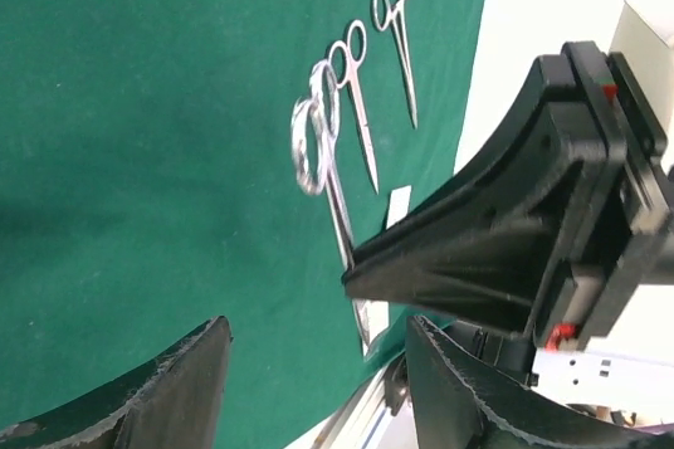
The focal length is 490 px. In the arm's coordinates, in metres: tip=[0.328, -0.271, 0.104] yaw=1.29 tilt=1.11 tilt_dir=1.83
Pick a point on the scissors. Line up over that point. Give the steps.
Scissors: pixel (391, 15)
Going straight down, the gripper lands at: (119, 258)
Offset right in the image ≈ 0.247 m
Offset up in the image ≈ 0.100 m
Image right, in the arm's axes = (cos(yaw), sin(yaw)) = (cos(1.29), sin(1.29)) = (0.277, 0.961)
Image up, in the arm's axes = (-sin(yaw), cos(yaw)) = (-0.961, 0.277)
Move = offset right × image right + offset up × image up = 0.247 × (0.277, 0.961) + 0.100 × (-0.961, 0.277) = (-0.028, 0.265) m
Target = tip + move = (0.328, -0.271) + (-0.028, 0.265) = (0.300, -0.006) m
Distance to move = √((-0.028)² + 0.265²) = 0.266 m
Already lined up (within 0.02 m)? 0.266 ≥ 0.02, so no
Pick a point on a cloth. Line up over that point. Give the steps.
Cloth: pixel (123, 72)
Going straight down, the gripper lands at: (119, 258)
Offset right in the image ≈ 0.013 m
Offset up in the image ≈ 0.068 m
Image right, in the arm's axes = (cos(yaw), sin(yaw)) = (cos(1.29), sin(1.29)) = (0.277, 0.961)
Image up, in the arm's axes = (-sin(yaw), cos(yaw)) = (-0.961, 0.277)
Move = offset right × image right + offset up × image up = 0.013 × (0.277, 0.961) + 0.068 × (-0.961, 0.277) = (-0.062, 0.031) m
Target = tip + move = (0.328, -0.271) + (-0.062, 0.031) = (0.266, -0.240) m
Distance to move = √((-0.062)² + 0.031²) = 0.069 m
Already lined up (within 0.02 m)? 0.069 ≥ 0.02, so no
